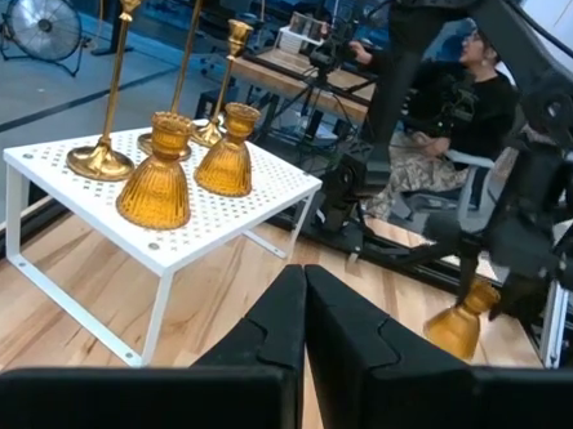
[INFO] the spot at pixel (520, 170) distance from viewpoint: 46.5 cm
[INFO] the spot at pixel (173, 146) distance from viewpoint: 37.8 cm
[INFO] the spot at pixel (390, 61) distance from viewpoint: 60.4 cm
[INFO] the spot at pixel (279, 43) distance from viewpoint: 251.3 cm
[INFO] the spot at pixel (121, 183) distance from viewpoint: 42.5 cm
